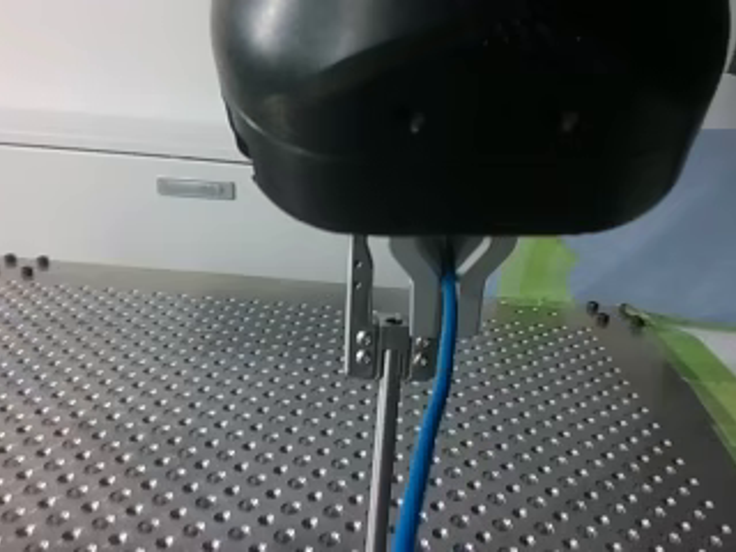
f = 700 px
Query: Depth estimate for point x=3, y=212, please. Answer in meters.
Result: 1.109 m
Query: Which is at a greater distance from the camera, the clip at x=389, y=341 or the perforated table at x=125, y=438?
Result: The perforated table
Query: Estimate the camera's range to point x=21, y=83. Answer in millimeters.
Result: 1294 mm
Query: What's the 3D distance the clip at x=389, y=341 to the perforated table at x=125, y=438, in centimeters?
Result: 21.1 cm
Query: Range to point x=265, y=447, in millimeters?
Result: 377 mm
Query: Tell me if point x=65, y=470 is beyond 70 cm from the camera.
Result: No
